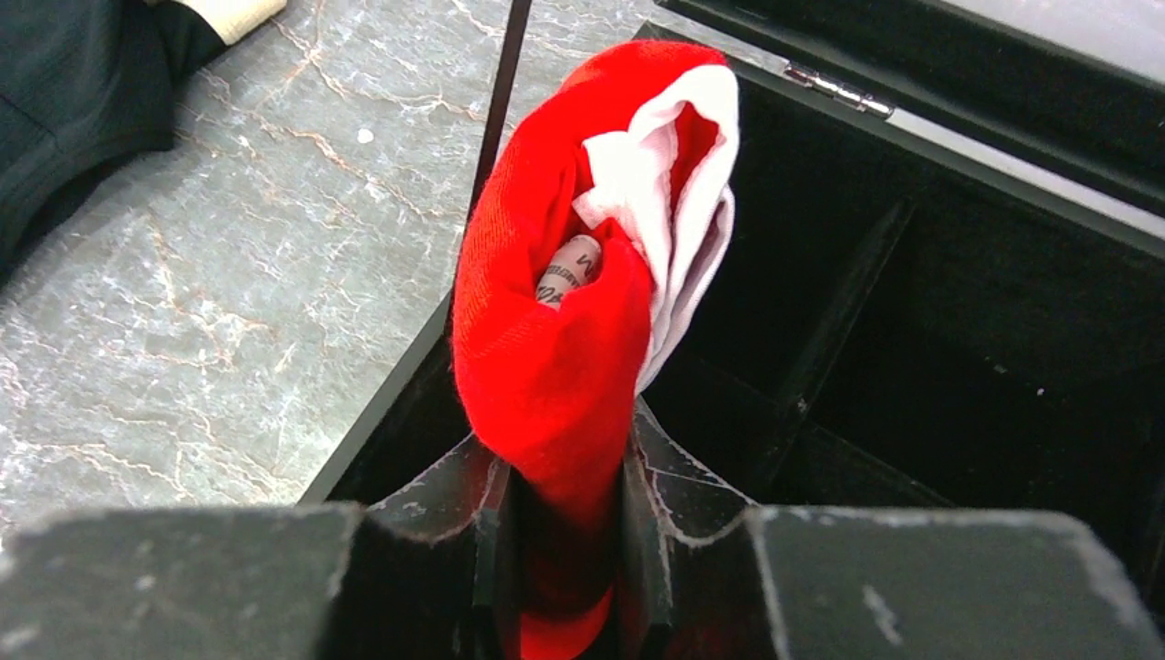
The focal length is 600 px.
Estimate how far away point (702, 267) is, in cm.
11.6
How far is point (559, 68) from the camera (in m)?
0.265
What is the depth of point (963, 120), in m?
0.150
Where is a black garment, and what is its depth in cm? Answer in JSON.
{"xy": [99, 55], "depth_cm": 22.8}
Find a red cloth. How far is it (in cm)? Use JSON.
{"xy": [547, 363], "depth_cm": 8.7}
